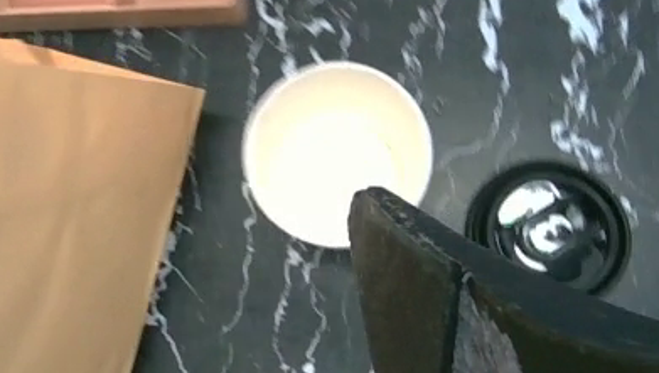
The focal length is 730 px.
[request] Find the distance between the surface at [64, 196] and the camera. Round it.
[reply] around 31 cm
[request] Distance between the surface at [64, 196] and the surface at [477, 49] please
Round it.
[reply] around 29 cm
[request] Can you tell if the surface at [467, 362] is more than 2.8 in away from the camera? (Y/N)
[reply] Y
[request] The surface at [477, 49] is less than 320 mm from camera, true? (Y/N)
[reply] N
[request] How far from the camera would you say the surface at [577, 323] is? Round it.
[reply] around 9 cm
